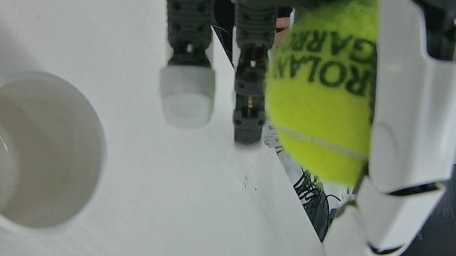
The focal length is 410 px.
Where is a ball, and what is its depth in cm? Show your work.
Pixel: (325, 112)
Endpoints: (313, 173), (326, 5)
Size in the image = √((326 - 313)² + (173 - 5)²) = 169 px
True size ≈ 4.5 cm
Depth = focal length · true size / size in the image = 410 · 4.5 / 169 = 10.9 cm
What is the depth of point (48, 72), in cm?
35.4
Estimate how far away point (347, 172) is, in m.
0.108
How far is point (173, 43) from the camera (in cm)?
12.9
